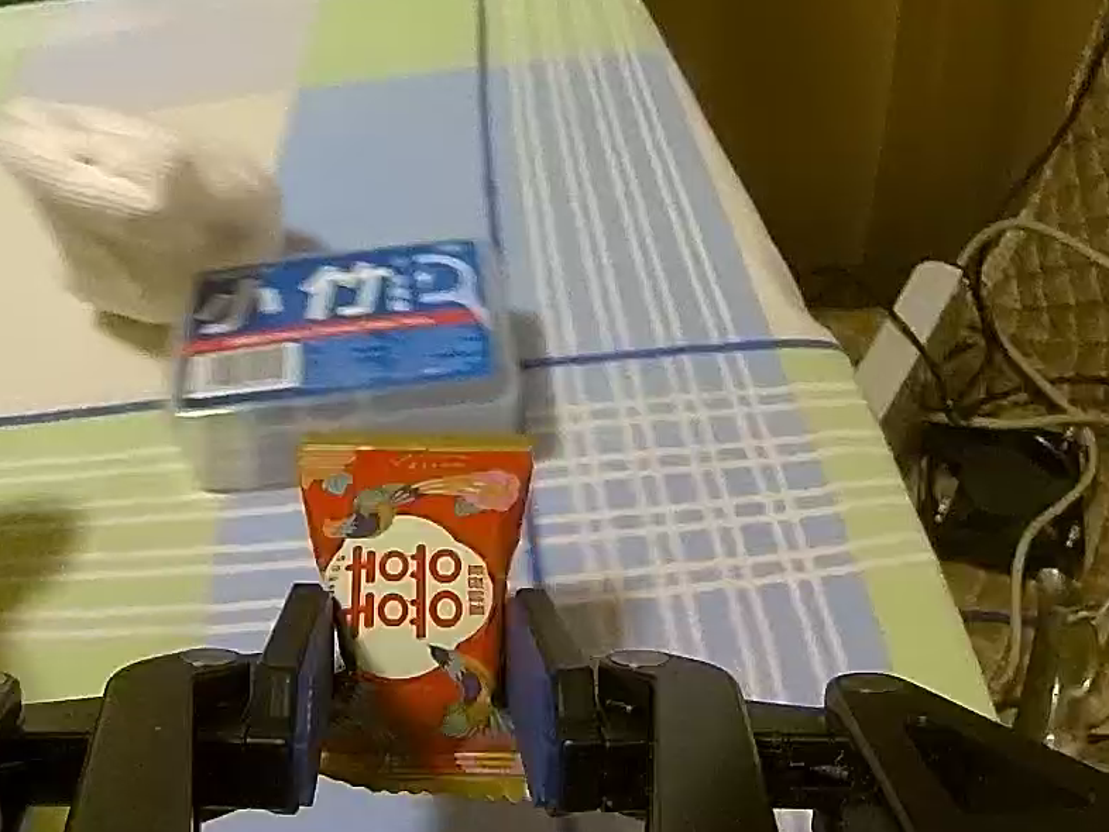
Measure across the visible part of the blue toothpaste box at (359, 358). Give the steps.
Real size ≈ 8.3 cm
Endpoints: (171, 393), (510, 331)
Apparent size = sqrt((510 - 171)^2 + (393 - 331)^2) = 345 px
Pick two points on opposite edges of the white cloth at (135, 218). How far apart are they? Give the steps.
Real size ≈ 6.8 cm
Endpoints: (16, 177), (257, 261)
Apparent size = sqrt((257 - 16)^2 + (261 - 177)^2) = 255 px
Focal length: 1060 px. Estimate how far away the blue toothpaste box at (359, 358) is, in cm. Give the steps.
Depth = focal length * real size / apparent size = 1060 * 8.3 / 345 = 25.5 cm
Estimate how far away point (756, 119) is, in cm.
74.6
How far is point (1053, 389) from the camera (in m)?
0.65
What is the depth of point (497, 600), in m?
0.14
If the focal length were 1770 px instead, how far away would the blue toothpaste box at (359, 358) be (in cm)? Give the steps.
Depth = focal length * real size / apparent size = 1770 * 8.3 / 345 = 42.6 cm
